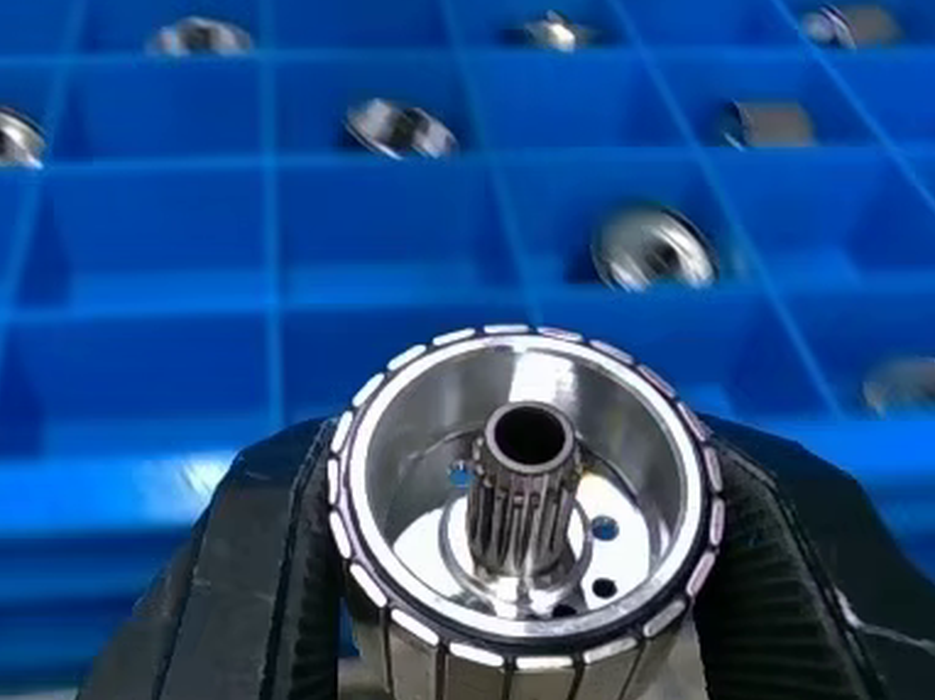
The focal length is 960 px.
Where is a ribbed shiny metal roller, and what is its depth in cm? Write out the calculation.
Pixel: (529, 488)
Endpoints: (334, 533), (720, 533)
Size in the image = 720 - 334 = 386 px
Actual size ≈ 3.2 cm
Depth = focal length * actual size / size in the image = 960 * 3.2 / 386 = 8.0 cm
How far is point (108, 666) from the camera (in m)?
0.064
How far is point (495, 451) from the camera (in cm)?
7.9
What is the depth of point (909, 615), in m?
0.065
